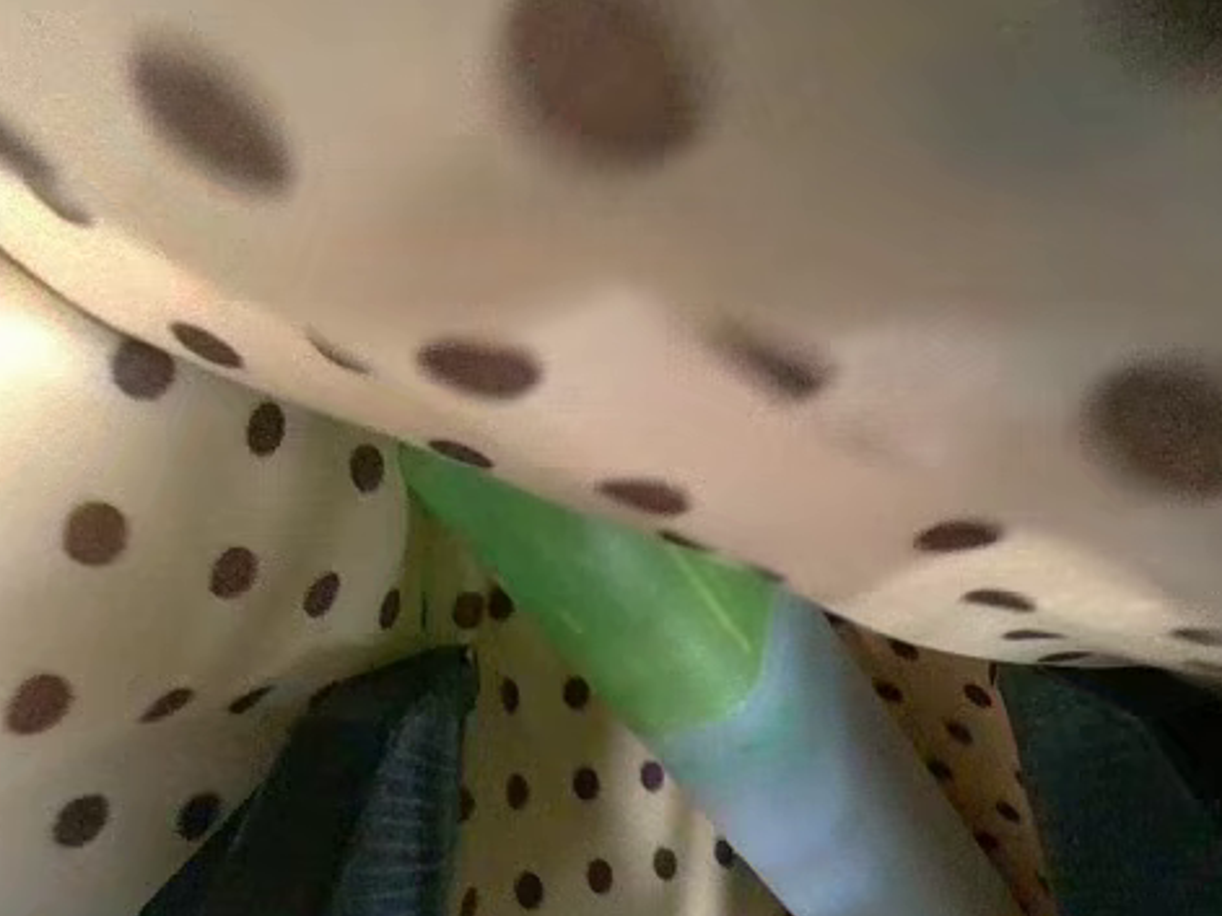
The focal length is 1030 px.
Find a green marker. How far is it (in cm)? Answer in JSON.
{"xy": [743, 748], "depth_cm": 9.4}
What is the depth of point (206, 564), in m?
0.07
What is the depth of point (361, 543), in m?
0.09
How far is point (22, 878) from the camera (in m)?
0.07
